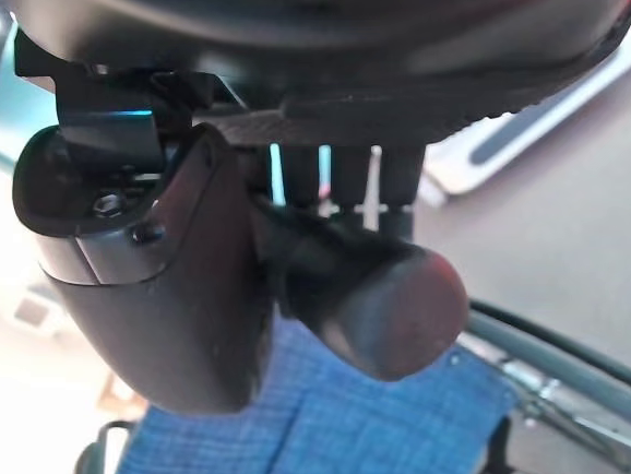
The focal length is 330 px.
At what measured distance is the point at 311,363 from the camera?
18.8 cm

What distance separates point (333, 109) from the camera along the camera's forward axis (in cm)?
6.4

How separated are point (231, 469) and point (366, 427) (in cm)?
8.3

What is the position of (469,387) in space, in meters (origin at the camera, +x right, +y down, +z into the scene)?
(0.113, 0.110, 0.236)

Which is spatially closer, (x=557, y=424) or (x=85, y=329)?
(x=85, y=329)

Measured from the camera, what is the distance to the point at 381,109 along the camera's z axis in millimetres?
64

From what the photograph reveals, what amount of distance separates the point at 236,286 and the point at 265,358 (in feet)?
0.100

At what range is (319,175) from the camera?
120mm

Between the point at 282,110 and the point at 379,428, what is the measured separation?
8.17 inches

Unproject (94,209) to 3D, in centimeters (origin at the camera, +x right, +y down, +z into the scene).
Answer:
(-3.6, -0.5, 5.3)

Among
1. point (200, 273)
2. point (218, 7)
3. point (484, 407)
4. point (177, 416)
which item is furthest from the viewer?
point (484, 407)

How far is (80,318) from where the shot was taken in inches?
2.36

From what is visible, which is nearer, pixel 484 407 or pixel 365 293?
pixel 365 293

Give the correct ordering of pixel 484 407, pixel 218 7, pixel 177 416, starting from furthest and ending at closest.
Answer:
pixel 484 407, pixel 177 416, pixel 218 7

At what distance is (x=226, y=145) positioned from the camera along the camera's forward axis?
0.226 feet

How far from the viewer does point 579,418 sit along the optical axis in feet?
0.927

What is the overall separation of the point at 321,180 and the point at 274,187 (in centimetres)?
1.8

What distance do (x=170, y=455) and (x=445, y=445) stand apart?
0.184 metres

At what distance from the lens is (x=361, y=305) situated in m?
0.066

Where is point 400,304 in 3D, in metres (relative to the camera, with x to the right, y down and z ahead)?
(0.018, 0.014, 0.069)

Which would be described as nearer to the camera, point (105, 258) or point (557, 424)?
point (105, 258)

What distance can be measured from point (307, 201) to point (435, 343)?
7.0 cm

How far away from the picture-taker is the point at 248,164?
0.377ft
